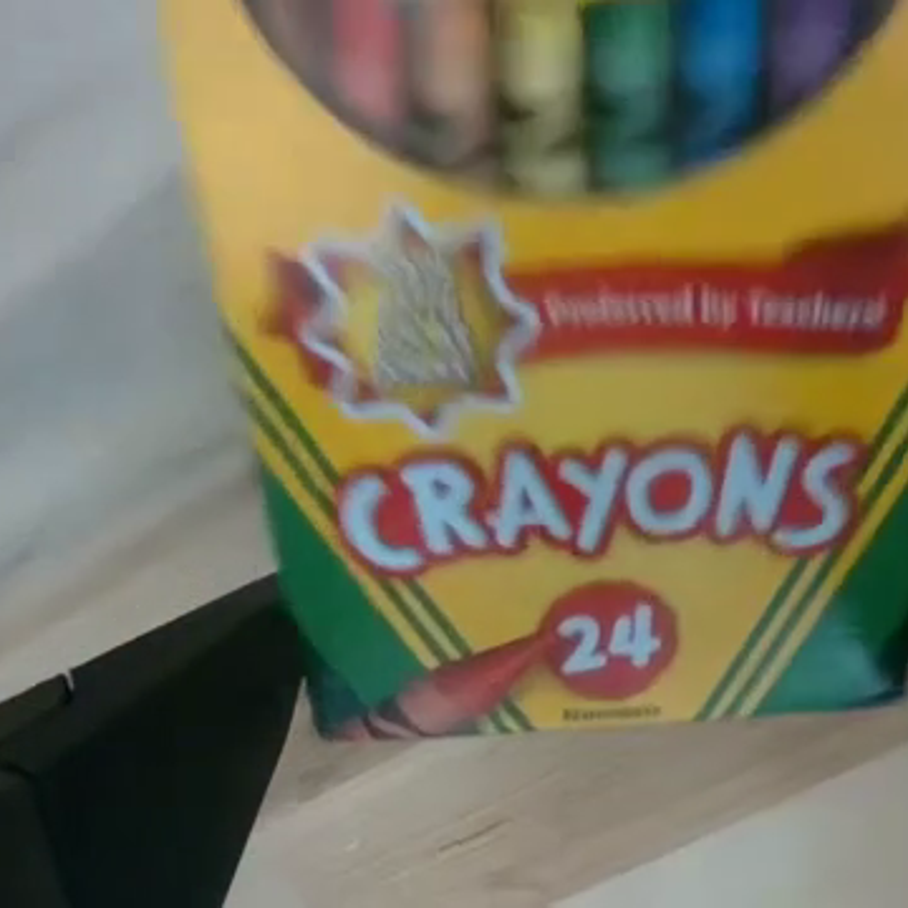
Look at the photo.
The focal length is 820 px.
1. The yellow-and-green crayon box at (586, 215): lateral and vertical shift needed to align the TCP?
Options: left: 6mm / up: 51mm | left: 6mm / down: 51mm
left: 6mm / up: 51mm
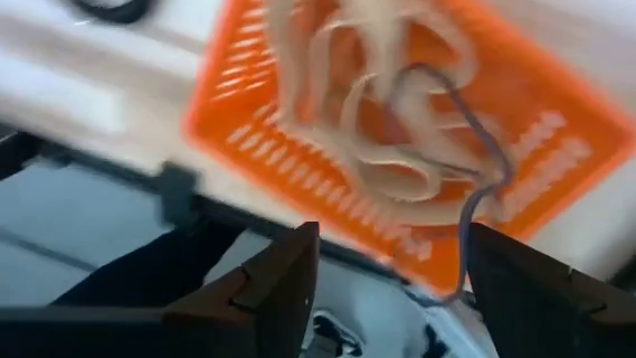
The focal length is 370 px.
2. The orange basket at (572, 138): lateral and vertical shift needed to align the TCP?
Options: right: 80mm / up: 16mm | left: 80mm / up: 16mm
right: 80mm / up: 16mm
